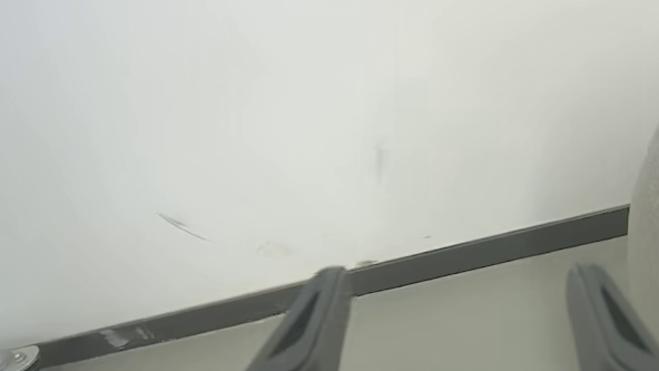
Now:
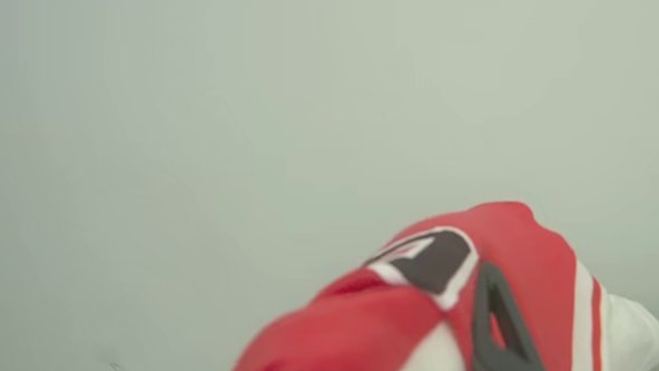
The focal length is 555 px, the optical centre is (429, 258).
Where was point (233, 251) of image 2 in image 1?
[272, 45]
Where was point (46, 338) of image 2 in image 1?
[97, 212]
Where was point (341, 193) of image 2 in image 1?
out of view
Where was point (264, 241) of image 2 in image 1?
[308, 20]
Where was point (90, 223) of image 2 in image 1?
[86, 51]
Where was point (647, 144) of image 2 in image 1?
out of view
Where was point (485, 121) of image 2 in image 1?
out of view
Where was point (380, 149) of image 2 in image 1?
out of view
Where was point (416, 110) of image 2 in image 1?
out of view
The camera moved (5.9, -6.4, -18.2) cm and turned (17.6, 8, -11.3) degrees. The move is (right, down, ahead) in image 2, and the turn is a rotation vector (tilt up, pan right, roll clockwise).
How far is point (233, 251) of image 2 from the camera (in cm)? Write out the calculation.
Match in image 1: (272, 45)
Lens distortion: small
Corrected for the turn = (272, 45) rotated by (-17.6, -8, 11.3) degrees = (228, 187)
Parallax in y = 187 − 251 = -64 px
Pixels from centre = 187 − 258 = -71 px
Depth = (focal length × move down − pixels from centre × move ahead) / parallax = (555 × (-6.4) − (-71) × (-18.2)) / (-64) = (-3552 − 1292.2) / (-64) = -4844.2 / (-64) = 75.7 cm
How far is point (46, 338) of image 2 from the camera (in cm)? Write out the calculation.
Match in image 1: (97, 212)
Lens distortion: too large to triangulate
Depth by eye ≈ 78.6 cm
